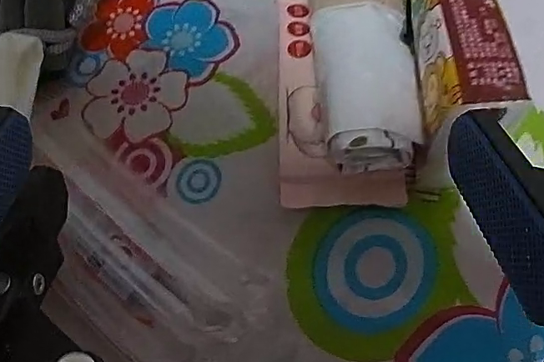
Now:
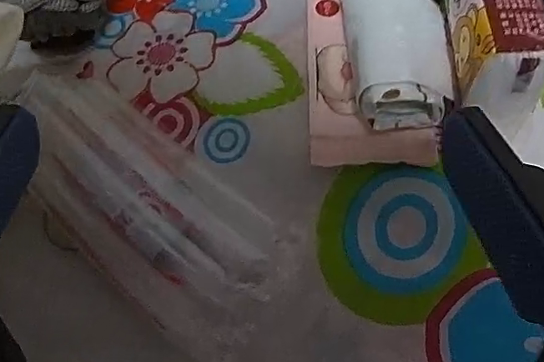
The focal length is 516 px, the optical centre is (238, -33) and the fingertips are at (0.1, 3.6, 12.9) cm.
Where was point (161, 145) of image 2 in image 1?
[133, 186]
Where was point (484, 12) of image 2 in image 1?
[452, 61]
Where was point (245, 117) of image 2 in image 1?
[217, 158]
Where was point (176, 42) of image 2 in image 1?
[149, 82]
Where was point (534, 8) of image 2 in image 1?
[502, 57]
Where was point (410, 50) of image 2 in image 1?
[378, 96]
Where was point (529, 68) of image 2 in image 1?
[498, 114]
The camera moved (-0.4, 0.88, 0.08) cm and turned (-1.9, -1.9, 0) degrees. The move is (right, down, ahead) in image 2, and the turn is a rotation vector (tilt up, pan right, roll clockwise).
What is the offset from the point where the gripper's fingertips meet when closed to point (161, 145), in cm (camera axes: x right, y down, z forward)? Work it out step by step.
Same point in image 1: (133, 186)
Lens distortion: too large to triangulate
Estimated depth ~ 15.9 cm
Right of the camera ~ -2.5 cm
Down from the camera ~ 5.7 cm
From the fingertips = (right, down, depth) - fingertips = (-2.5, 5.7, 15.9) - (0.1, 3.6, 12.9) = (-2.6, 2.1, 3.0) cm
If I closed now, would that point be between the fingertips? no
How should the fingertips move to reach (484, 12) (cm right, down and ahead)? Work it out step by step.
Same point in image 1: (452, 61)
Lens distortion: too large to triangulate
Estimated depth ~ 12.2 cm
Right of the camera ~ 6.3 cm
Down from the camera ~ 1.1 cm
From the fingertips = (right, down, depth) - fingertips = (6.3, 1.1, 12.2) - (0.1, 3.6, 12.9) = (6.2, -2.5, -0.7) cm
If I closed now, would that point be between the fingertips? no
